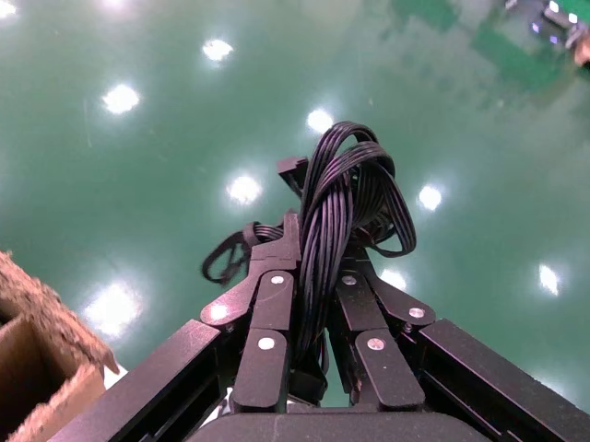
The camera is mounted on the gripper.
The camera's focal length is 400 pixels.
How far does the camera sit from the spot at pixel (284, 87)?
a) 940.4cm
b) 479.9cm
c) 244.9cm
c
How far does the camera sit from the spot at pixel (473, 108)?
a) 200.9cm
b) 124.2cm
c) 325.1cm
c
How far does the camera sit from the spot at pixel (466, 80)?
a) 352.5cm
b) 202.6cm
a
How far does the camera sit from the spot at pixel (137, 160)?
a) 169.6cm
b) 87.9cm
a
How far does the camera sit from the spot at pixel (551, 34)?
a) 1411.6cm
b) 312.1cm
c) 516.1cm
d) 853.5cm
c
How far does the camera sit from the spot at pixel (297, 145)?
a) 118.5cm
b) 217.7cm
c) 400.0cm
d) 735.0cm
b
